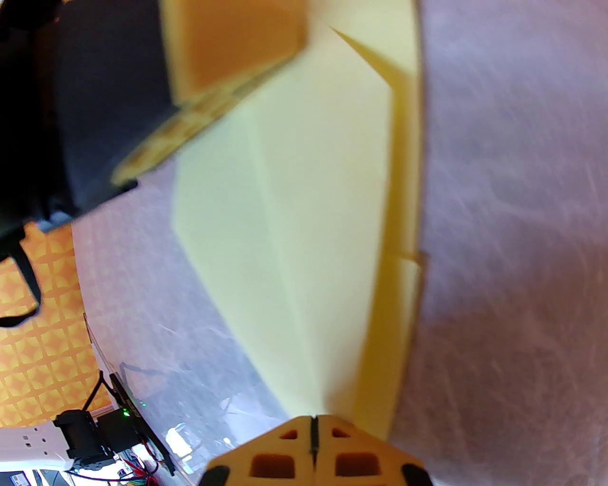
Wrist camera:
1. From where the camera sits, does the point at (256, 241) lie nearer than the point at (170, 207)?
yep
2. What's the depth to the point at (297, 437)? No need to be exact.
7 centimeters
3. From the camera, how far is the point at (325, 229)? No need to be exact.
8 centimeters
